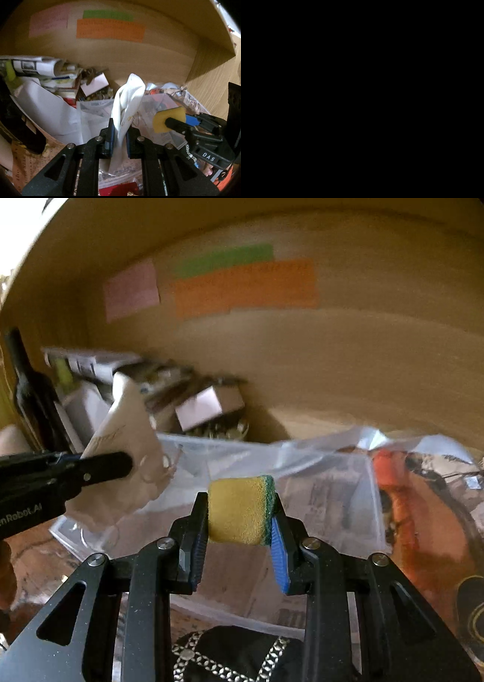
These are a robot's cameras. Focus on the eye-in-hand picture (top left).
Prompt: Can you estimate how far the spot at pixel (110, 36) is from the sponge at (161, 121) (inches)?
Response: 10.1 in

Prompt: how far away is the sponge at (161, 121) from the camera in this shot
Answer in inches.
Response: 6.0 in

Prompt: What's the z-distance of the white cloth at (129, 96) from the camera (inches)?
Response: 4.1 in

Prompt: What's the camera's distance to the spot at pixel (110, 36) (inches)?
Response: 8.9 in

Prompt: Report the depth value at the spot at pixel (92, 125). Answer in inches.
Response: 8.8 in

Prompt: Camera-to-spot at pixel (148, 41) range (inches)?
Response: 10.2 in

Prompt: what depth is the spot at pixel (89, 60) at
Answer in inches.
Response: 10.3 in

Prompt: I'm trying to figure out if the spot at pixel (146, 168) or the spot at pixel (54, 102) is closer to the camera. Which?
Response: the spot at pixel (146, 168)

